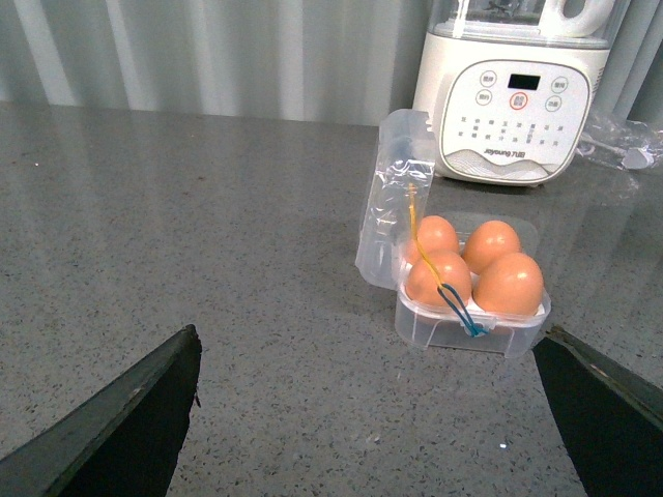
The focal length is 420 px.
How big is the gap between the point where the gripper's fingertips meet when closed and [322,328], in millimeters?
202

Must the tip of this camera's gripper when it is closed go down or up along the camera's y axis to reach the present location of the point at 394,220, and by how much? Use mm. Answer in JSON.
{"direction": "up", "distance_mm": 43}

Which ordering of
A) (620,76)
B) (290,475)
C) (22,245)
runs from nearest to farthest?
(290,475), (22,245), (620,76)

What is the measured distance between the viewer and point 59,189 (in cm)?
47.3

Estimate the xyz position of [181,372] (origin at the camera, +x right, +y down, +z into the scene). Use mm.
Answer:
(-32, 25, 88)

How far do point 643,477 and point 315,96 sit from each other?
0.76 meters

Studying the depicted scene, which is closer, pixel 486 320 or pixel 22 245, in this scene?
pixel 486 320

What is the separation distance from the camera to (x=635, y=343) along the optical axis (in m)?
0.31

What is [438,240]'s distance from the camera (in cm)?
30.1

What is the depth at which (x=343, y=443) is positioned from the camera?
0.741ft

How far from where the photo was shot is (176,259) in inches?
14.45

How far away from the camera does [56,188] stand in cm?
47.5

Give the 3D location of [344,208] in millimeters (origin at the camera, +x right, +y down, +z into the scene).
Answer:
(15, -52, 467)

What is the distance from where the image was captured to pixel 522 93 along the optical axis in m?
0.45

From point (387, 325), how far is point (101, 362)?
0.20 meters

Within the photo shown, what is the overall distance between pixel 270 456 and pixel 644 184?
63.9cm

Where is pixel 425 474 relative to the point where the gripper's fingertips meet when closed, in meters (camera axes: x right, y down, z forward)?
(0.040, 0.093, 0.112)

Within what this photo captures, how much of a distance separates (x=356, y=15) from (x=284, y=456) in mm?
684

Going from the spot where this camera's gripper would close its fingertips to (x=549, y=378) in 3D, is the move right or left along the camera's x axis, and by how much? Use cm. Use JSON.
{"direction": "right", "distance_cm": 4.2}

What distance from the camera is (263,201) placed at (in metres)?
0.47

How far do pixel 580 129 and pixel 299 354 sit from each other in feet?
1.36

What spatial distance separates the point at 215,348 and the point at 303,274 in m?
0.10

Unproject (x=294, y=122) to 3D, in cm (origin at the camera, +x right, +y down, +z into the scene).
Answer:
(-6.6, -24.3, 75.8)

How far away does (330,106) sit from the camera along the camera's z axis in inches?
29.84

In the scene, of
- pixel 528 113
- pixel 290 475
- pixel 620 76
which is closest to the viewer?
pixel 290 475

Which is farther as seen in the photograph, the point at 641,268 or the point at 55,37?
the point at 55,37

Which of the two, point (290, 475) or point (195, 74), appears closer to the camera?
point (290, 475)
